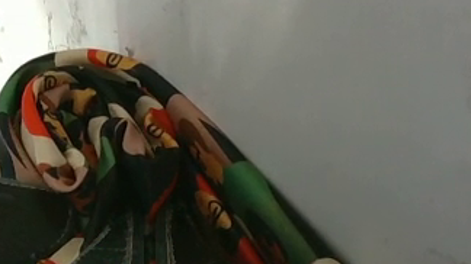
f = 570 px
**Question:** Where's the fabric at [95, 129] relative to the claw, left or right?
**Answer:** Left

